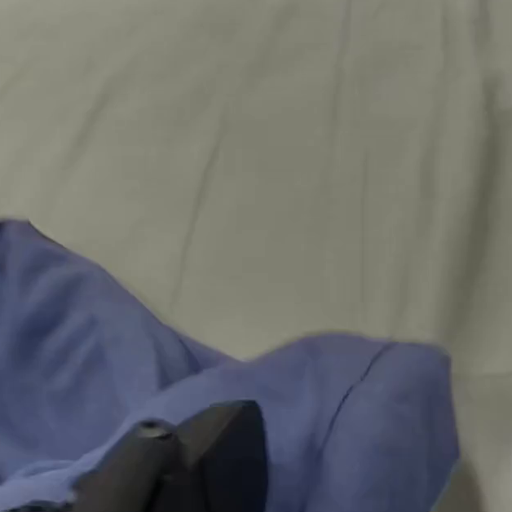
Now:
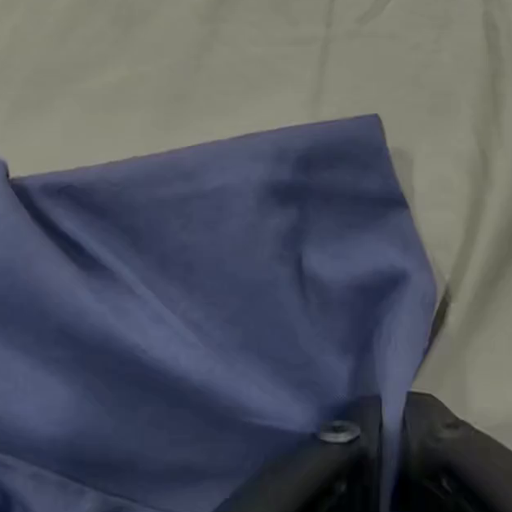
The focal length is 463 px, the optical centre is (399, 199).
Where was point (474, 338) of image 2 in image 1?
[440, 143]
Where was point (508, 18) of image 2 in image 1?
[462, 7]
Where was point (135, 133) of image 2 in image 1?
[247, 76]
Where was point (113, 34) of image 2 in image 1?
[224, 36]
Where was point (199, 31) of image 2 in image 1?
[277, 30]
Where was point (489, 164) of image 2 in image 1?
[448, 73]
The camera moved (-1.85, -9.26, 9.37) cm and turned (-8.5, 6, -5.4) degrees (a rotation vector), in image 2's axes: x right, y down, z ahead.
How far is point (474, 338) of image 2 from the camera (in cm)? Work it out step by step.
In image 1: (440, 143)
Lens distortion: too large to triangulate
Estimated depth ≈ 11.5 cm
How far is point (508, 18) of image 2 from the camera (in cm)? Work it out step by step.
In image 1: (462, 7)
Lens distortion: too large to triangulate
Estimated depth ≈ 18.0 cm
